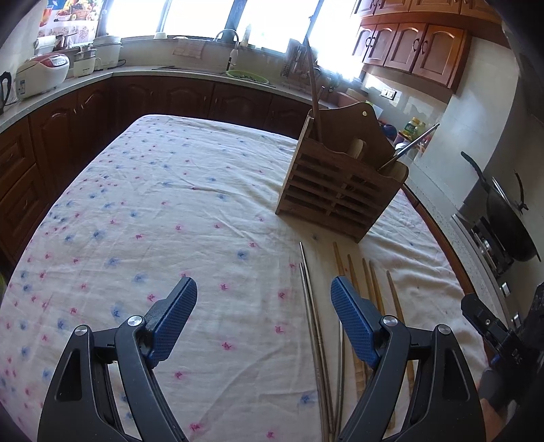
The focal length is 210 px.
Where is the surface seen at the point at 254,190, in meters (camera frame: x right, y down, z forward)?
(-0.012, -0.049, 0.318)

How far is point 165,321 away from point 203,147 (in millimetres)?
370

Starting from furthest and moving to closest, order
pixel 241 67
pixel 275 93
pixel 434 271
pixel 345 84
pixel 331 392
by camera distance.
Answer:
pixel 345 84 → pixel 241 67 → pixel 275 93 → pixel 434 271 → pixel 331 392

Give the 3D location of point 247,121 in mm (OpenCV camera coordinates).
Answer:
(-90, -636, 1201)

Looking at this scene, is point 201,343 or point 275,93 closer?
point 201,343

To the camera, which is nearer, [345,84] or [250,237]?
[250,237]

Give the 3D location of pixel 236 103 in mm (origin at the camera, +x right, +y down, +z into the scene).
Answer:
(-150, -720, 1113)

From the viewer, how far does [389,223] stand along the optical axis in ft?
1.25

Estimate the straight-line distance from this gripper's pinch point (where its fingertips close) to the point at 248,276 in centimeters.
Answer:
8.1

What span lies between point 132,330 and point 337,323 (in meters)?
0.20

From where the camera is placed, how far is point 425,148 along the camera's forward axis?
0.77 meters

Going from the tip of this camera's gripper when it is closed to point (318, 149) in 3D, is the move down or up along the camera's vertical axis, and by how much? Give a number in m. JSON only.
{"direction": "up", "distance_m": 0.120}

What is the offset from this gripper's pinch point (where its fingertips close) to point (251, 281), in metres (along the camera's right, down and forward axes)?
(-0.010, 0.023, 0.075)

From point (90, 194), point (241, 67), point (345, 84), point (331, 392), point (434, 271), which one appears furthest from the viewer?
point (345, 84)

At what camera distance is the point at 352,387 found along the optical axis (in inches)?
5.56

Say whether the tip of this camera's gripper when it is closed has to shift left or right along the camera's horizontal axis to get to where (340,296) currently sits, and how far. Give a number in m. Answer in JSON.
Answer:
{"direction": "right", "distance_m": 0.042}

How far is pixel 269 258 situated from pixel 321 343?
10.8 cm

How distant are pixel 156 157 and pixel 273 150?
9.98 inches

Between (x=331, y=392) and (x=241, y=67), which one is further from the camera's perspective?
(x=241, y=67)

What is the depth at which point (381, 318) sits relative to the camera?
2.83 inches

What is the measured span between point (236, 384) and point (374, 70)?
2.04m

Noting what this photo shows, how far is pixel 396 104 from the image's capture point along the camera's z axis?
3.830 feet

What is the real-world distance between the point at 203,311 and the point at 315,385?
12.1 cm

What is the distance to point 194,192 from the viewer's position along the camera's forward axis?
0.912ft

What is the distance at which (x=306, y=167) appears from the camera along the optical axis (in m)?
0.24

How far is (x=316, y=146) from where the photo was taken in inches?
8.84

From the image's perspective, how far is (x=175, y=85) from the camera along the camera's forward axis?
97.9 centimetres
